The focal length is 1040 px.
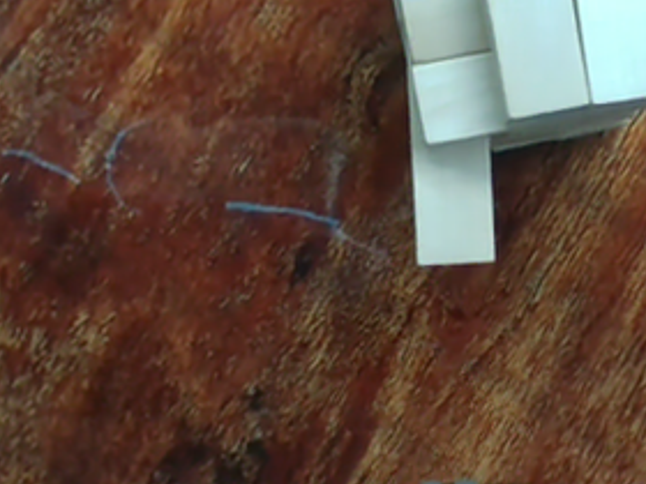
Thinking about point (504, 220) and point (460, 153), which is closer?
point (460, 153)

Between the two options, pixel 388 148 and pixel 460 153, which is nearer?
pixel 460 153

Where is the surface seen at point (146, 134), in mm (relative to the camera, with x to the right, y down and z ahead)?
(-66, -41, 409)

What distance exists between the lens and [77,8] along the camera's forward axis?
16.16 inches

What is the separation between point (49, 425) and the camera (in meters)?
0.414

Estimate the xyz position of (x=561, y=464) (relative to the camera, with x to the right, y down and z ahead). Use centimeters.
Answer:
(9.2, 8.7, 39.9)

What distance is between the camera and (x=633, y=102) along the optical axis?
0.989 ft

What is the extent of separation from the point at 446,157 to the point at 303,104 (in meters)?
0.095

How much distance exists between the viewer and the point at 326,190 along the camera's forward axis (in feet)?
1.328

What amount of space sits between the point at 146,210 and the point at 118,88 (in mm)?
48

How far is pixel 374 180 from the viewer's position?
0.403 meters

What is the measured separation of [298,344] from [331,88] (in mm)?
99

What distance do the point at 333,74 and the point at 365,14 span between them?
0.026 meters

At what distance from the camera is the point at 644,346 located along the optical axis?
0.396 meters

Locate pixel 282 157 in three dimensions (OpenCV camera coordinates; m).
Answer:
(-0.015, -0.032, 0.406)

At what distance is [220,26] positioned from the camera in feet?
1.334

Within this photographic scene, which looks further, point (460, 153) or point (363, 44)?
point (363, 44)

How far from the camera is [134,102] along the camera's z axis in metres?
0.409

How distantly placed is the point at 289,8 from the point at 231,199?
7.7 cm

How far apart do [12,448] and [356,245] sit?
0.149 m

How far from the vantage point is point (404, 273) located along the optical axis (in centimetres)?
40.3
